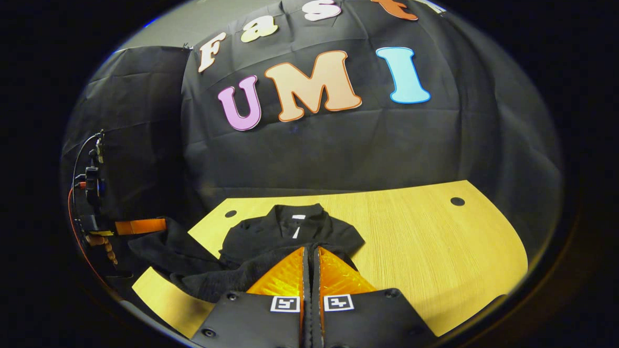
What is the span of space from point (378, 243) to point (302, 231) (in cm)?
21.0

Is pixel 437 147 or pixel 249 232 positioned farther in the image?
pixel 437 147

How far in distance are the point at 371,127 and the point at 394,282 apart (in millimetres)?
619

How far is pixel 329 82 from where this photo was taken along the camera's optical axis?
631mm

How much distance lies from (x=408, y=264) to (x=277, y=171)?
0.757m

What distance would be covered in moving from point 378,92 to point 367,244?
62.3 centimetres

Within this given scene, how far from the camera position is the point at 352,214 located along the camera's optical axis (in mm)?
524

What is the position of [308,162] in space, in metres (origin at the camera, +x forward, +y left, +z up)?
(0.818, 0.004, 0.064)

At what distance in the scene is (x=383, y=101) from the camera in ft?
1.956

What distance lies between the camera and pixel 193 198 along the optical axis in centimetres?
113.0

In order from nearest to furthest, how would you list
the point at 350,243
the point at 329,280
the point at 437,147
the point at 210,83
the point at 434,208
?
the point at 329,280 < the point at 350,243 < the point at 434,208 < the point at 437,147 < the point at 210,83

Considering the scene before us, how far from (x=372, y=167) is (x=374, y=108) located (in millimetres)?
283

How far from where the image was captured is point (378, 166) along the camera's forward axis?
707 mm

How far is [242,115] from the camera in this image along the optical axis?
0.832 m

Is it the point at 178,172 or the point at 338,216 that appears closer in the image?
the point at 338,216

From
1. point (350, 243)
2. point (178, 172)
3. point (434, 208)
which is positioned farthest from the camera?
point (178, 172)

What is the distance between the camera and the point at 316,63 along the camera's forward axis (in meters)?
0.603

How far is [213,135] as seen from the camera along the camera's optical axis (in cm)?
95.0

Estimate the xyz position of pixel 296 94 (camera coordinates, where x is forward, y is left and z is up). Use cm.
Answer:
(69.7, 5.6, 40.4)

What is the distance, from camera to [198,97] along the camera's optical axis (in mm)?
885

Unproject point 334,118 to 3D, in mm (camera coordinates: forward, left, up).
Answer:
(698, -104, 269)

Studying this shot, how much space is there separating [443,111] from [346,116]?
0.428 metres

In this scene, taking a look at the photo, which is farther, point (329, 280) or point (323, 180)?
point (323, 180)
